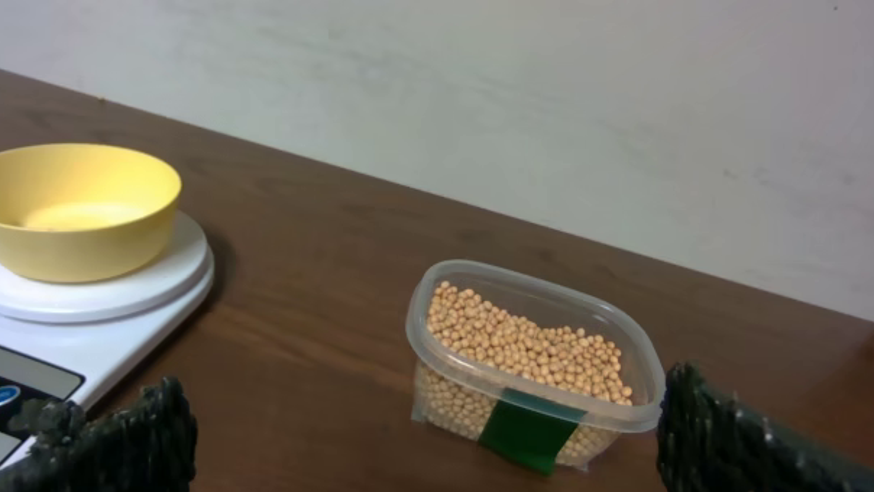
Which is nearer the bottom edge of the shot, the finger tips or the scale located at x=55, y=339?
The finger tips.
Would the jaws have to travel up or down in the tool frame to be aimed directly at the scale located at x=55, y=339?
Down.
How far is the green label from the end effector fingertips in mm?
~204 millimeters.
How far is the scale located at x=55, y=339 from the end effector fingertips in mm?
~268 millimeters.
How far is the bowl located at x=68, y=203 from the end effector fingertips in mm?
~351 millimeters.
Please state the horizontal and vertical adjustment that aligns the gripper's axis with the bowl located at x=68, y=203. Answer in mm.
250 millimeters to the left, 31 millimeters down.
